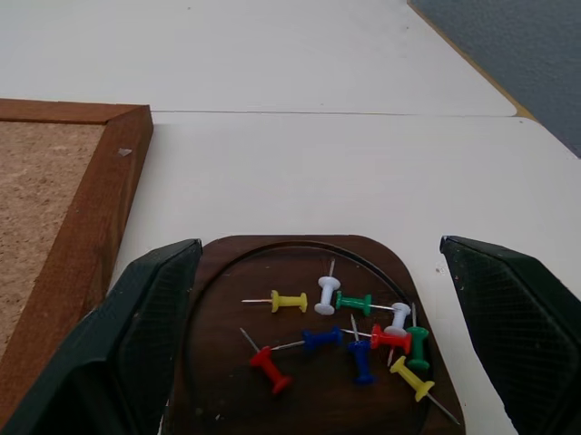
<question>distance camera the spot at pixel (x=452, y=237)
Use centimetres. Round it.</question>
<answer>Around 10 centimetres</answer>
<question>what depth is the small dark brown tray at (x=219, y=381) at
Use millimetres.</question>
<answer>Around 126 millimetres</answer>
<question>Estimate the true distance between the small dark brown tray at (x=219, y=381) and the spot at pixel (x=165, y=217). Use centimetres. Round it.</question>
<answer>Around 8 centimetres</answer>
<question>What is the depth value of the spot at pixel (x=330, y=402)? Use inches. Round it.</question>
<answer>Around 5 inches</answer>
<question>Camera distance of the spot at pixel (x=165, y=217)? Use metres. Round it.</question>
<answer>Around 0.17 metres</answer>
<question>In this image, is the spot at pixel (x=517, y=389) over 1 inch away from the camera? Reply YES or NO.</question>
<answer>YES</answer>
